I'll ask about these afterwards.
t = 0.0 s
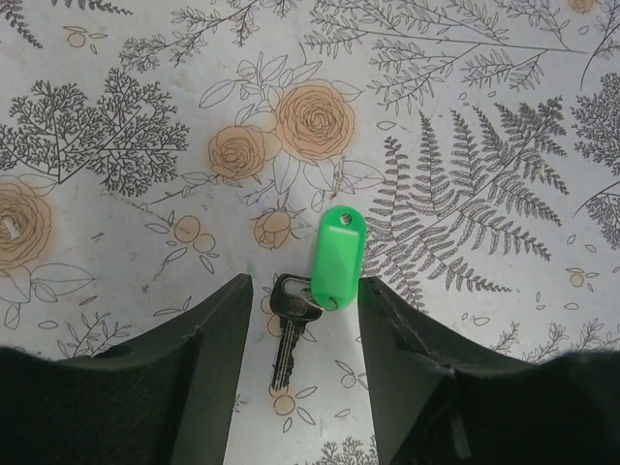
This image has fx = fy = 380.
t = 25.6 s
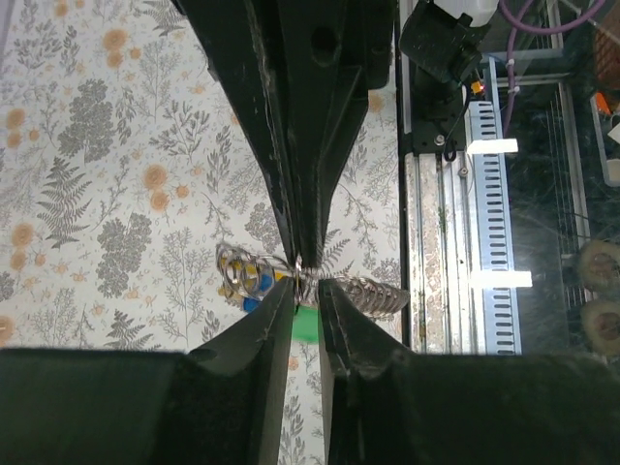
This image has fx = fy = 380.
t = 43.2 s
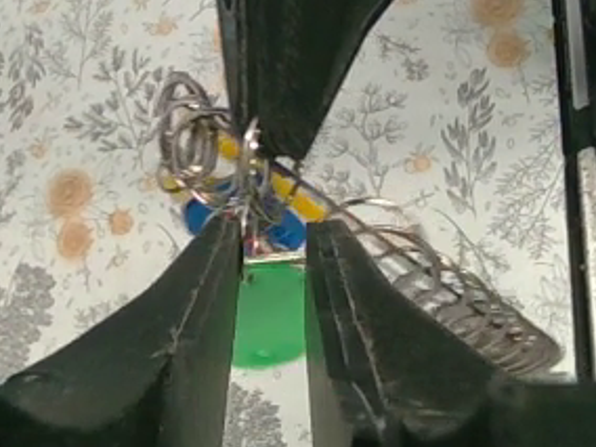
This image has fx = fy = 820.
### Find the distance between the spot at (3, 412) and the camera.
Roughly 1.6 in.

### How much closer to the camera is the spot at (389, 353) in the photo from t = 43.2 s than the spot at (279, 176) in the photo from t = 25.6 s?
1.6 in.

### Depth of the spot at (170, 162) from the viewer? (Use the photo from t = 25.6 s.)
Roughly 22.9 in.

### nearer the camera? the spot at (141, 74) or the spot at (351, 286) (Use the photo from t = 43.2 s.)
The spot at (351, 286).

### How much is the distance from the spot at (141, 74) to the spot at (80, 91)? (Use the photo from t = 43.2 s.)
Roughly 2.2 in.

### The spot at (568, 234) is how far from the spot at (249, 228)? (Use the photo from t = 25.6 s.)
Roughly 16.4 in.

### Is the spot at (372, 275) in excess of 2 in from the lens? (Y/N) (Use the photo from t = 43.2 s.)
Y.

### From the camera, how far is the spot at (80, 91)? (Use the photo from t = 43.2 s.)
Roughly 26.3 in.

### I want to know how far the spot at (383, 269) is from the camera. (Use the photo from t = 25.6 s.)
Roughly 19.5 in.

